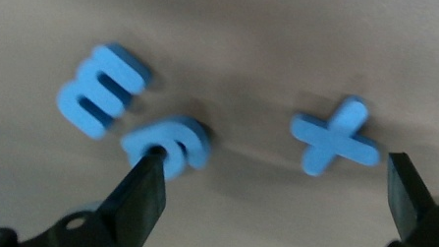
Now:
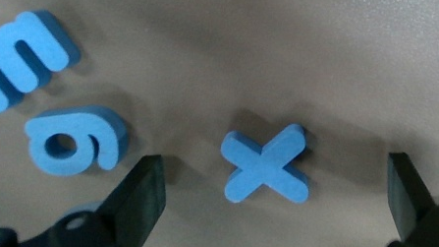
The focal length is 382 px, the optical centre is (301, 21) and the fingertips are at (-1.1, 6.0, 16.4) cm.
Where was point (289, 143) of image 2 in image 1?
[351, 114]
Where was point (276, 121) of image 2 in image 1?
[335, 96]
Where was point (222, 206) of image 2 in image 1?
[303, 180]
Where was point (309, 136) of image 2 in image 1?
[368, 103]
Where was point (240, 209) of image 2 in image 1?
[319, 179]
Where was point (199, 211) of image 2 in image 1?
[283, 187]
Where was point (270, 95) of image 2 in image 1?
[325, 74]
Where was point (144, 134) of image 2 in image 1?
[222, 131]
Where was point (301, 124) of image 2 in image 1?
[359, 94]
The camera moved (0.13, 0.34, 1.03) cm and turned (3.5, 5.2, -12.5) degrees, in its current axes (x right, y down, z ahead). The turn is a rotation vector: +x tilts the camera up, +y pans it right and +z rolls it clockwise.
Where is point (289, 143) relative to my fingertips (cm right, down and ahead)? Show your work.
Match in image 1: (351, 114)
Lens distortion: small
With the camera's turn undone = (351, 114) rotated by (-3.5, -5.2, 12.5) degrees = (293, 143)
Disparity in x = 293 - 289 = 4 px, too small to triangulate
Depth by eye: about 13.8 cm
Right of the camera = (x - centre x) * depth / focal length = (289 - 301) * 13.8 / 382 = -0.4 cm
Down from the camera = (y - centre y) * depth / focal length = (143 - 21) * 13.8 / 382 = 4.4 cm
From the fingertips = (right, down, depth) - fingertips = (-0.4, 4.4, 13.8) - (-1.1, 6.0, 16.4) = (0.7, -1.6, -2.6) cm
Between the fingers? no
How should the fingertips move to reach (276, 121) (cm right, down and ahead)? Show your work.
Match in image 1: (335, 96)
Lens distortion: small
With the camera's turn undone = (335, 96) rotated by (-3.5, -5.2, 12.5) degrees = (281, 122)
Disparity in x = 281 - 276 = 5 px, too small to triangulate
Depth by eye: about 14.6 cm
Right of the camera = (x - centre x) * depth / focal length = (276 - 301) * 14.6 / 382 = -1.0 cm
Down from the camera = (y - centre y) * depth / focal length = (121 - 21) * 14.6 / 382 = 3.8 cm
From the fingertips = (right, down, depth) - fingertips = (-1.0, 3.8, 14.6) - (-1.1, 6.0, 16.4) = (0.1, -2.2, -1.8) cm
Between the fingers? no
